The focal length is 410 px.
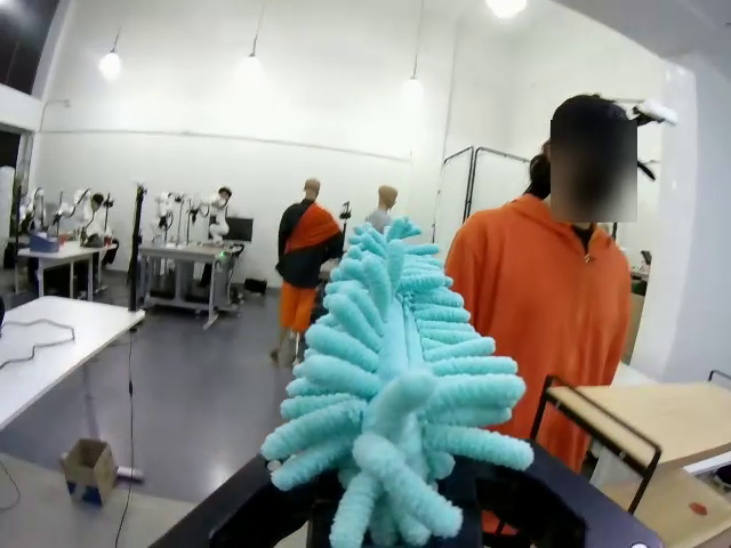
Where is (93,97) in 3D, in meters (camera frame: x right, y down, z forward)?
(-4.094, -2.745, 4.833)

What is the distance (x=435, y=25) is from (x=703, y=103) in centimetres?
480.9

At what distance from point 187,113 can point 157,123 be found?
492 millimetres

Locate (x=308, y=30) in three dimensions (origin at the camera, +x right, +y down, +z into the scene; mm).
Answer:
(-800, -3527, 5072)

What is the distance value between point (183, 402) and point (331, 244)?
1755 millimetres

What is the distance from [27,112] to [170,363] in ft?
15.74

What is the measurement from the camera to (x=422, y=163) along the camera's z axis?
225.52 inches

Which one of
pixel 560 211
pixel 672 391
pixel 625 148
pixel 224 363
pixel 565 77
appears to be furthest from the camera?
pixel 565 77

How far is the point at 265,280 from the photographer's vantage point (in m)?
5.85

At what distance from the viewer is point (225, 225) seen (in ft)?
15.24

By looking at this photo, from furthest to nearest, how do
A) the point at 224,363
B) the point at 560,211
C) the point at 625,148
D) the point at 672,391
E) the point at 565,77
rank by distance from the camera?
1. the point at 565,77
2. the point at 224,363
3. the point at 560,211
4. the point at 625,148
5. the point at 672,391

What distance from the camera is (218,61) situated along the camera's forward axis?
197.96 inches

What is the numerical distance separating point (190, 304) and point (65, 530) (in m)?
3.43

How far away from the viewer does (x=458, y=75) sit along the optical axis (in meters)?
5.46

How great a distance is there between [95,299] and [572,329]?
16.269 ft

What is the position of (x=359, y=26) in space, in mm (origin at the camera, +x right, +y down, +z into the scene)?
(-93, -3608, 5137)

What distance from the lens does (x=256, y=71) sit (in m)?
5.14

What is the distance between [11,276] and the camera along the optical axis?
12.371ft

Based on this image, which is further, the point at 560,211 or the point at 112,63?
the point at 112,63

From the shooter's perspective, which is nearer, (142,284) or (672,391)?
(672,391)

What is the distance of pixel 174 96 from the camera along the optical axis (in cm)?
506.3

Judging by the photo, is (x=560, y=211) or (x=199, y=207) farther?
(x=199, y=207)

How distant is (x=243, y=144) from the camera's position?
17.713ft
